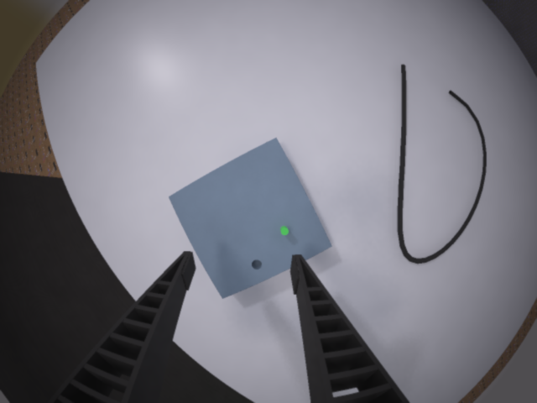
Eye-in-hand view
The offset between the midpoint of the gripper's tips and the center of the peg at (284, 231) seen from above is 31 mm.
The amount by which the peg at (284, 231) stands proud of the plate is 10 mm.
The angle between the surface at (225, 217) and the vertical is 90°.
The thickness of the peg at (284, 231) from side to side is 5 mm.
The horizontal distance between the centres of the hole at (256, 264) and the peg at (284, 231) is 35 mm.
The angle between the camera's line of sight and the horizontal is 89°.
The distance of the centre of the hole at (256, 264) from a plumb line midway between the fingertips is 14 mm.
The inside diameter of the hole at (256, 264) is 8 mm.
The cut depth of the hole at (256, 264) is 7 mm.
